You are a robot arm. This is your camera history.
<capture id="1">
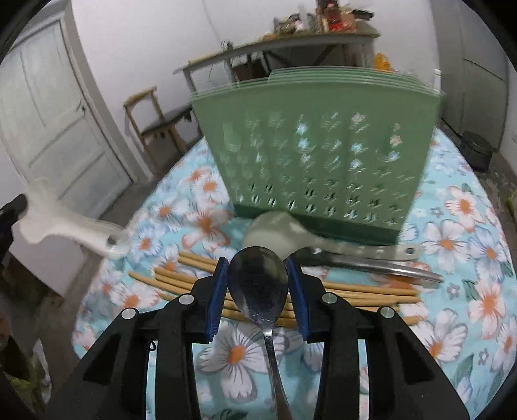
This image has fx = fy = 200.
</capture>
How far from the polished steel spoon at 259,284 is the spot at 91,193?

181.9 cm.

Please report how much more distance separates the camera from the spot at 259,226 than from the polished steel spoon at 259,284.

7.6 cm.

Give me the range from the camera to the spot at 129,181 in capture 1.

158.1 cm.

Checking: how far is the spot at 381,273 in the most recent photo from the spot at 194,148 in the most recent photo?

43.6 cm.

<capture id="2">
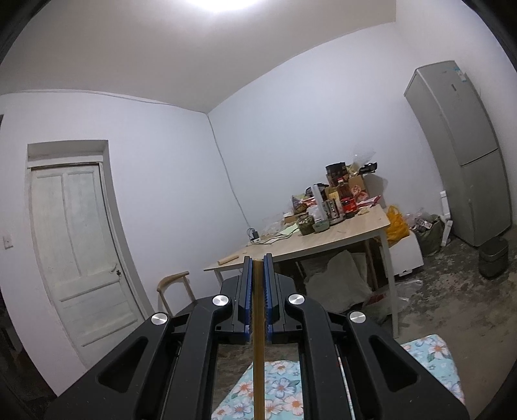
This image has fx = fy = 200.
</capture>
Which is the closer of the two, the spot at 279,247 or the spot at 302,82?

The spot at 279,247.

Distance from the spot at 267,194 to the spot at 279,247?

132.4 cm.

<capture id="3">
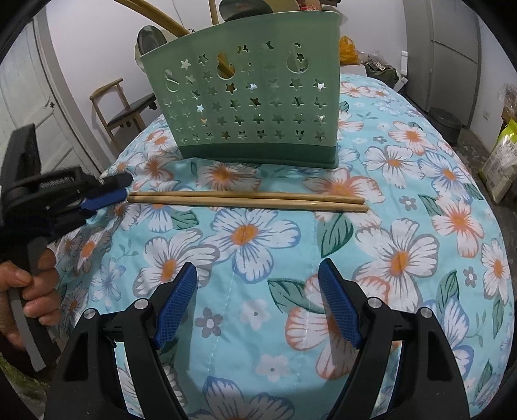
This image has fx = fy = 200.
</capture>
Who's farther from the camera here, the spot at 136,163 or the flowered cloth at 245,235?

The spot at 136,163.

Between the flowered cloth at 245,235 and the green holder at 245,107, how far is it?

10.9 cm.

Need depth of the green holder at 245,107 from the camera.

15.6 cm.

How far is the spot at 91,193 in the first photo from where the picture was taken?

124.7 cm.

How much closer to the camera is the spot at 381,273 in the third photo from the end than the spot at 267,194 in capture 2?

235.1 cm.

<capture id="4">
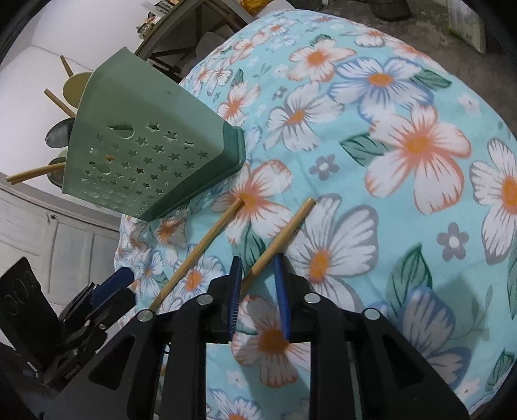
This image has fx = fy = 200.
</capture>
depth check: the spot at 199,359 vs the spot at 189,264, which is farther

The spot at 189,264.

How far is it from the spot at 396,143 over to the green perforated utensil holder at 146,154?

17.7 cm.

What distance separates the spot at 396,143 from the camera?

8.6 cm.

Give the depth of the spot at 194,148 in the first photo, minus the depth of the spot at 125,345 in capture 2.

38.8 cm.

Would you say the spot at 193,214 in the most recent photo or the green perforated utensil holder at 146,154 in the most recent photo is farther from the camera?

The spot at 193,214 in the most recent photo.

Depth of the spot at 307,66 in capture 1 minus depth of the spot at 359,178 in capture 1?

131.9 cm.

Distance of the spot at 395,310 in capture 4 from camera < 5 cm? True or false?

False.

